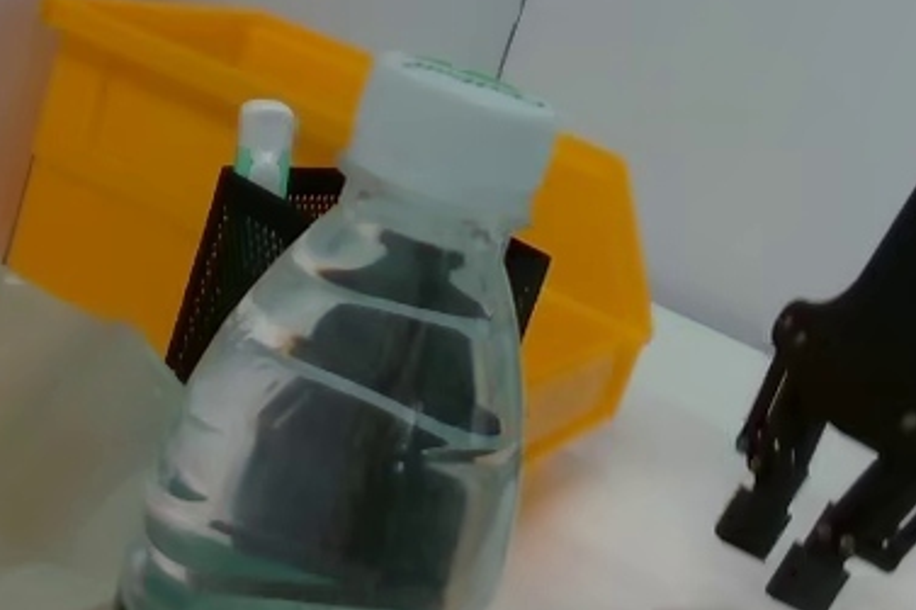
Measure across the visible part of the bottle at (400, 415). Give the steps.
Physical size ≈ 5.4 cm
Opposite edges: (202, 357), (522, 452)
Apparent size = √((522 − 202)² + (452 − 357)²) = 334 px
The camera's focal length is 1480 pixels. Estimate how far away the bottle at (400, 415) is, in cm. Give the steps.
Depth = focal length × physical size ÷ apparent size = 1480 × 5.4 ÷ 334 = 23.9 cm
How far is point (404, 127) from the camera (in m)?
0.23
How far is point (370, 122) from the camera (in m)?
0.23
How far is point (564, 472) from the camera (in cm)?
57.9
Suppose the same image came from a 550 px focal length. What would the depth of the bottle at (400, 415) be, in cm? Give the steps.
Depth = focal length × physical size ÷ apparent size = 550 × 5.4 ÷ 334 = 8.9 cm
